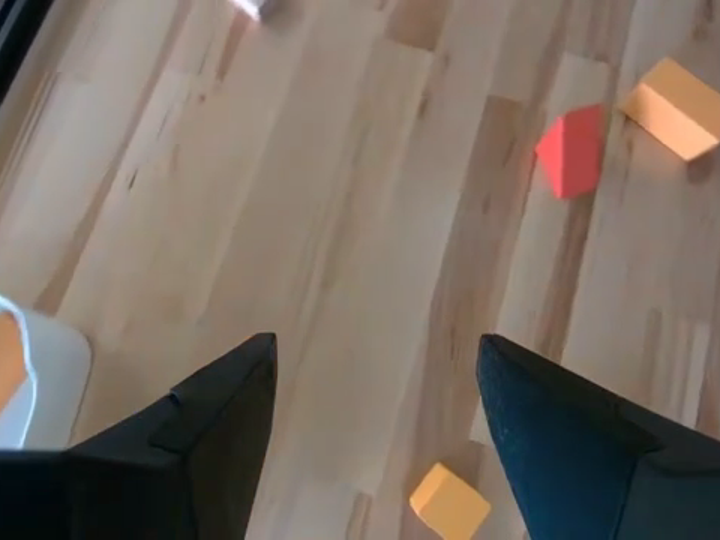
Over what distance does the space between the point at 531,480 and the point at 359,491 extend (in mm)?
224

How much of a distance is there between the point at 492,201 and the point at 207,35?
23.3 centimetres

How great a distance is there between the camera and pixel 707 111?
0.317 m

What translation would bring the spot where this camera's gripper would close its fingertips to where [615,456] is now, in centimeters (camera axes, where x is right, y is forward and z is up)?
(2.8, -4.5, -0.4)

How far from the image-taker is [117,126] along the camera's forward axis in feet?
1.067

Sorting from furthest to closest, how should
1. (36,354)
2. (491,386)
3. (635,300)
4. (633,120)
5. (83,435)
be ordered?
(633,120) → (635,300) → (83,435) → (36,354) → (491,386)

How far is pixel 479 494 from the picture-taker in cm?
26.4

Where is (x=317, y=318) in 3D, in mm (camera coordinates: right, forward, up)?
(-27, 306, -31)

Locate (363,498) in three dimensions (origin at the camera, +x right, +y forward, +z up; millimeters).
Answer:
(2, 285, -135)

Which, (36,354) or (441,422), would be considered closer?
(36,354)

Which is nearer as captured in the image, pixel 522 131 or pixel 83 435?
pixel 83 435

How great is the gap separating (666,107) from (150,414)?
0.365m

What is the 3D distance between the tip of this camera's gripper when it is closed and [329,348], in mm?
196

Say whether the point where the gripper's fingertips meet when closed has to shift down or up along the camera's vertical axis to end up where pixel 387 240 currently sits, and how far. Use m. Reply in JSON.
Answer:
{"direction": "up", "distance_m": 0.039}

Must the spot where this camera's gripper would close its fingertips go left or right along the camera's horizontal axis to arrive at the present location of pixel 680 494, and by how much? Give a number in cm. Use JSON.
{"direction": "right", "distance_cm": 3.0}

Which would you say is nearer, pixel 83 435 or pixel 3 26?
pixel 83 435

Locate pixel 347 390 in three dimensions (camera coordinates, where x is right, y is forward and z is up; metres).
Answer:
(-0.008, 0.297, -0.074)

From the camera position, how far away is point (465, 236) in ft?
1.059

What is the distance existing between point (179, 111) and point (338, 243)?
0.473 ft

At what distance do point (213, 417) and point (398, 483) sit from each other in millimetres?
250

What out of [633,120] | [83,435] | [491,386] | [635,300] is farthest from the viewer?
[633,120]

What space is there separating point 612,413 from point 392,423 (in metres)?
0.235

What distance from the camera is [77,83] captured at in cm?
33.0

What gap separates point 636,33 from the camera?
363 mm

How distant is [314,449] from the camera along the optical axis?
11.38 inches

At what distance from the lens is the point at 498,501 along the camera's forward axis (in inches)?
11.38

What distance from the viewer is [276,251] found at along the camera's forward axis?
12.34 inches
